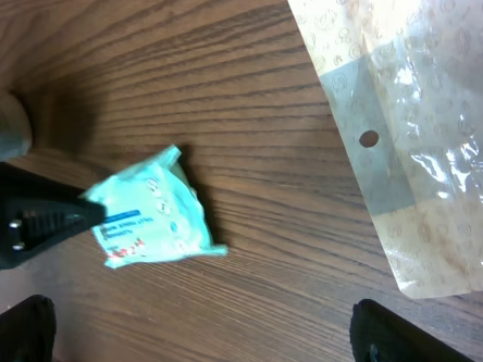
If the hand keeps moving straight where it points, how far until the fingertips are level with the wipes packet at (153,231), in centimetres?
14.6 centimetres
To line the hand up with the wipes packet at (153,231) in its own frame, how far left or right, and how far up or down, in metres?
left: 0.041 metres, then down: 0.064 metres
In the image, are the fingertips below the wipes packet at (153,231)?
yes
